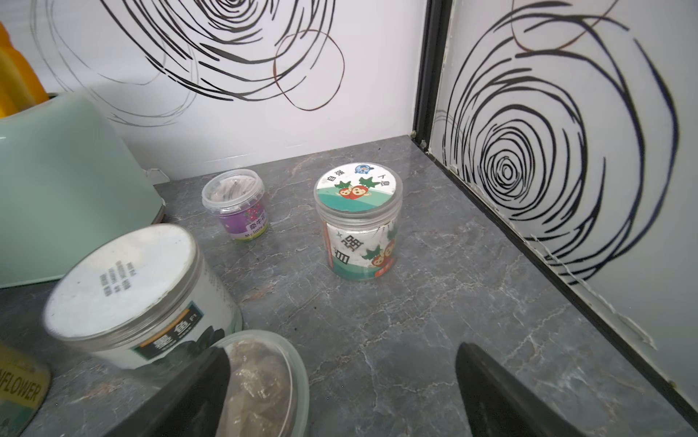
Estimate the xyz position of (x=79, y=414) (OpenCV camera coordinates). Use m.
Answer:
(-0.207, 0.144, 0.192)

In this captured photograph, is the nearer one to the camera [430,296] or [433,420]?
[433,420]

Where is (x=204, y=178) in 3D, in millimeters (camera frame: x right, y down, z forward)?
(-244, -66, 433)

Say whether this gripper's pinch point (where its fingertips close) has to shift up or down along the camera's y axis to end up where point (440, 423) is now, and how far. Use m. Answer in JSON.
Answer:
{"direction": "down", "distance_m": 0.082}

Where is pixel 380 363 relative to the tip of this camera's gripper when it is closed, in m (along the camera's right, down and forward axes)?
(0.030, 0.060, 0.103)

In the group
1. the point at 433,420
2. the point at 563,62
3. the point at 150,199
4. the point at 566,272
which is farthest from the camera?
the point at 150,199

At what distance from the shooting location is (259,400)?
135 millimetres

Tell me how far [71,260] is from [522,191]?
53.9 centimetres

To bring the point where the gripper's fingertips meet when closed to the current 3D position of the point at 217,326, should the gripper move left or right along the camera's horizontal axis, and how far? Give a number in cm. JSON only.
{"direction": "left", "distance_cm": 9.7}

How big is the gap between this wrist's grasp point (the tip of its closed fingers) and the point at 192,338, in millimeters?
132

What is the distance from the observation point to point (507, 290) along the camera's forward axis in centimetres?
23.3

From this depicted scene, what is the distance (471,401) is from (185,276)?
164 millimetres

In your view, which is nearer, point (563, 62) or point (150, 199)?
point (563, 62)

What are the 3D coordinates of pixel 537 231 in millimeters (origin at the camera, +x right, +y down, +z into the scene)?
(250, 16, 312)

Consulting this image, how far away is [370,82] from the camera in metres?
0.446

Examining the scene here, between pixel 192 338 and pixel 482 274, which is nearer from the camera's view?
pixel 192 338

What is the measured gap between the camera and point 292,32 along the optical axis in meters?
0.383

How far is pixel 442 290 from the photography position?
0.240 metres

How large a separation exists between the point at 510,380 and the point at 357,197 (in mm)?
162

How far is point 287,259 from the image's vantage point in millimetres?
286

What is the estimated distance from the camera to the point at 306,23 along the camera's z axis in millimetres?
380

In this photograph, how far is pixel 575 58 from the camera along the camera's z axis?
0.236 m

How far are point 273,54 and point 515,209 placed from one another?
0.427 metres

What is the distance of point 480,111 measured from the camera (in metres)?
0.368

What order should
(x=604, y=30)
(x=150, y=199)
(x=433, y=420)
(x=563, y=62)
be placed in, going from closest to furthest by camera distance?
(x=433, y=420)
(x=604, y=30)
(x=563, y=62)
(x=150, y=199)

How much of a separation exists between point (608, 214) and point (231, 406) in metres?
0.346

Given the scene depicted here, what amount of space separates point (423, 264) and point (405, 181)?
14.9cm
